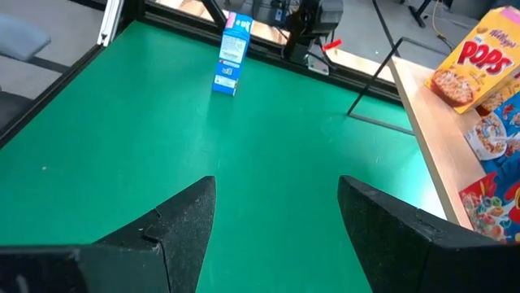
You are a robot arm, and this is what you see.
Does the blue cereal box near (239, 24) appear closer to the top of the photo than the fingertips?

yes

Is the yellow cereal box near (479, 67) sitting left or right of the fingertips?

right

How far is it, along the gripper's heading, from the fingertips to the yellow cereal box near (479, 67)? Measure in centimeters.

26.8

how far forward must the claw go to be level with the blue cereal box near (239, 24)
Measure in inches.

14.4

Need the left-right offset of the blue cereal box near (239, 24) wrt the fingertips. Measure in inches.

left: 1.6

